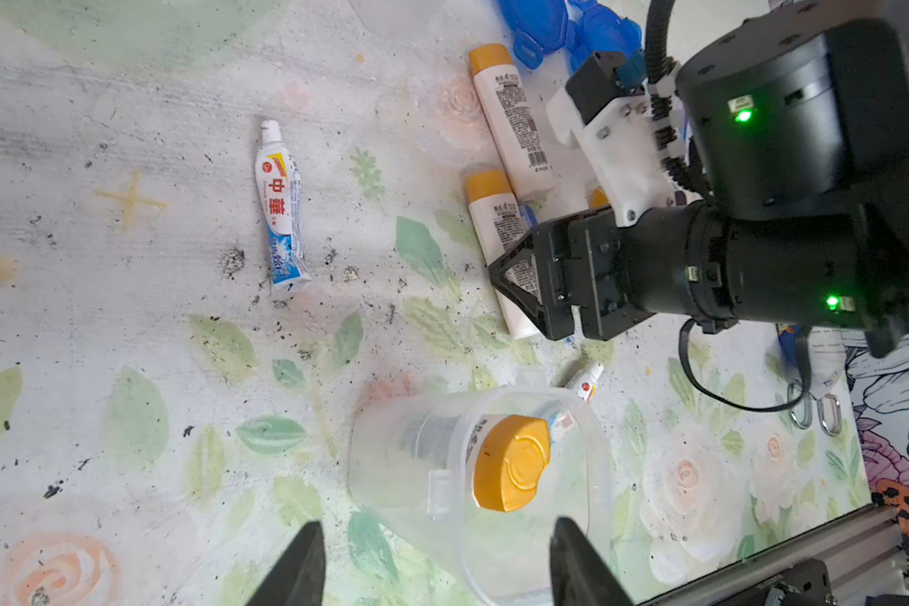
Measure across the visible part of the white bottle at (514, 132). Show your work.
Physical size ~ 12.2 cm
Endpoints: (485, 45), (537, 198)
Apparent size = sqrt((537 - 485)**2 + (198 - 45)**2) = 162 px
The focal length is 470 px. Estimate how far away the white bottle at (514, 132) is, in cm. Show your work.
Distance from the camera = focal length * physical size / apparent size = 470 * 12.2 / 162 = 35.4 cm
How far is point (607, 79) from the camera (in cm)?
26.8
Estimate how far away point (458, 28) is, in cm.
38.9
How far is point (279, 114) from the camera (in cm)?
30.0
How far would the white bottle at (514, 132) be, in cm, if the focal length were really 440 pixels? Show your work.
Distance from the camera = focal length * physical size / apparent size = 440 * 12.2 / 162 = 33.1 cm
